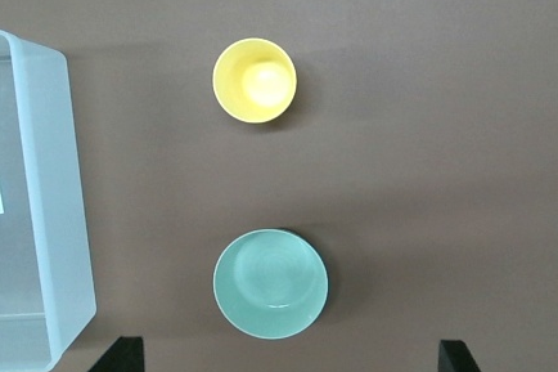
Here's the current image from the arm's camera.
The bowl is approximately 0.125 m in width.
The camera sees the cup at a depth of 0.527 m.
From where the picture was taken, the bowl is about 0.568 m away.
